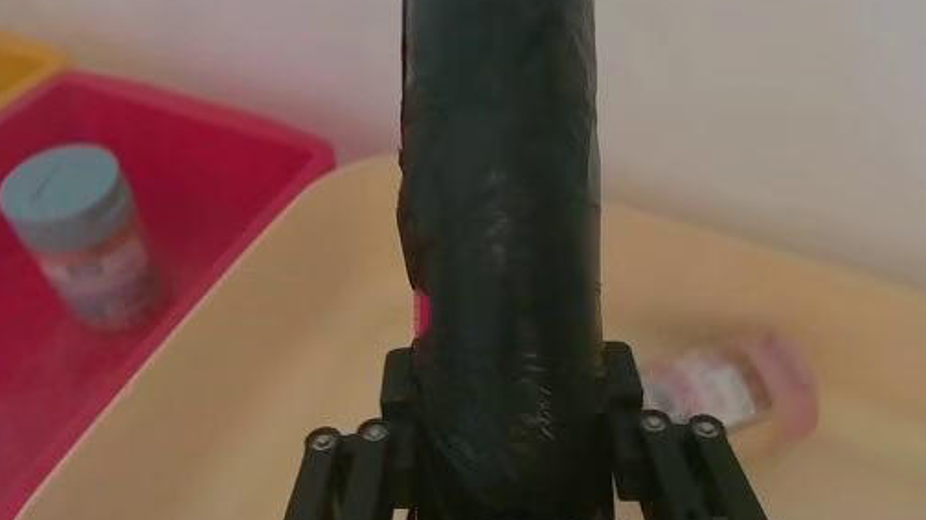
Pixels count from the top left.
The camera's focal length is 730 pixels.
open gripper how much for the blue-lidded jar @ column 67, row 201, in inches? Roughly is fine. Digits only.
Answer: 2
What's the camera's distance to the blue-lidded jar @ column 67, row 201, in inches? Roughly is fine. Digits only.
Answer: 12
